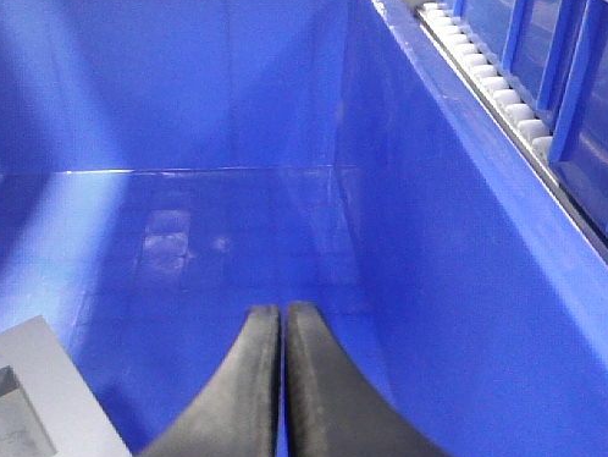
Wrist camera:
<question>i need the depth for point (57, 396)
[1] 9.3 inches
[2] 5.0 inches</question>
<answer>1</answer>
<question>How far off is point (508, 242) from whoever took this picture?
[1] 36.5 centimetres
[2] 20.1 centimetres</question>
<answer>2</answer>
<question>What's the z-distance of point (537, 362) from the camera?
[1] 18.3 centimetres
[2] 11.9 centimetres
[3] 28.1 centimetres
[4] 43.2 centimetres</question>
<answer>1</answer>
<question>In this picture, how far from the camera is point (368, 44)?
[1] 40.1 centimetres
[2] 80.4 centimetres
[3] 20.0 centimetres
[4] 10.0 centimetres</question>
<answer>1</answer>
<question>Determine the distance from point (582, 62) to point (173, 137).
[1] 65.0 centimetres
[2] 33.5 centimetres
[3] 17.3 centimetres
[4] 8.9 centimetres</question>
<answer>2</answer>
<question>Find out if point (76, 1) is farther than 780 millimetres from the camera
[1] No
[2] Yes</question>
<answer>1</answer>
